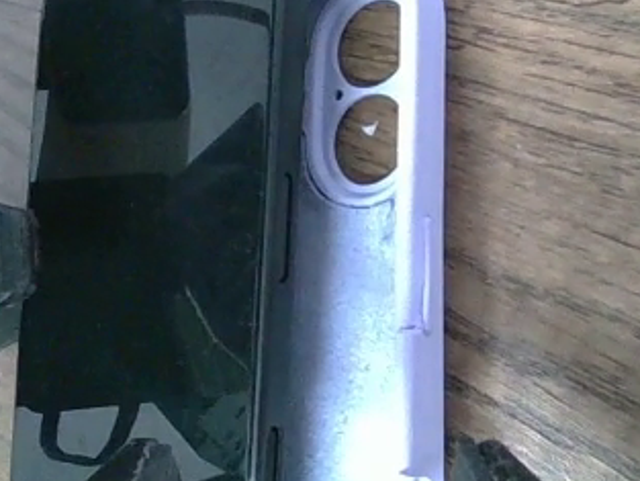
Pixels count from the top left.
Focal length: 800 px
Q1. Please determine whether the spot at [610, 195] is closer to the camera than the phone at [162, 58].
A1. yes

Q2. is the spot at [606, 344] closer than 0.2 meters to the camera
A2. yes

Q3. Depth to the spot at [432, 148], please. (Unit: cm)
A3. 13.0 centimeters

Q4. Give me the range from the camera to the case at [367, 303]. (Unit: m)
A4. 0.139 meters

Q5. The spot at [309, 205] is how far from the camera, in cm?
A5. 14.7 centimeters

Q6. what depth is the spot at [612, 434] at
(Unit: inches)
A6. 4.6 inches

